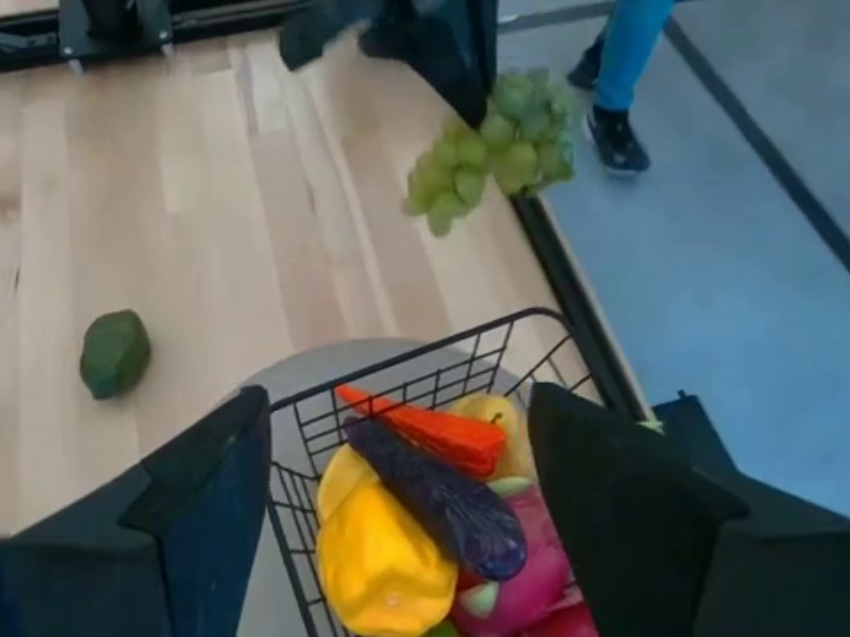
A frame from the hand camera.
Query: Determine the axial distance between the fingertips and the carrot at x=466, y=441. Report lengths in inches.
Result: Approx. 8.7 in.
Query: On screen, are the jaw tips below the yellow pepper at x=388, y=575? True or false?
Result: False.
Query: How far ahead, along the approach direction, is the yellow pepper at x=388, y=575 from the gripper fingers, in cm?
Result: Roughly 14.5 cm.
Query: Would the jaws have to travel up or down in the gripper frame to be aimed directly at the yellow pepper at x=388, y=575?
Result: In gripper coordinates, the vertical direction toward the yellow pepper at x=388, y=575 is down.
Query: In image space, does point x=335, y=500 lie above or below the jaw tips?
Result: Point x=335, y=500 appears below the jaw tips in the 2D image.
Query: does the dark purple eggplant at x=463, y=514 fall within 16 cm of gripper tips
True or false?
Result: false
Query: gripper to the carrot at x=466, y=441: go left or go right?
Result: I'm going with right.
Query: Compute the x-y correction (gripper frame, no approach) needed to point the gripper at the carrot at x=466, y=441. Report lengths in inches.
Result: In the gripper frame, pointing the fingers straight at the carrot at x=466, y=441 calls for a shift of 2.6 in to the right and 5.9 in down.
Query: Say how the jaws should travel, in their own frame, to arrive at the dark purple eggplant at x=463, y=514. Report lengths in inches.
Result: Move the gripper 2.1 in to the right, 6.0 in down and 6.1 in forward.
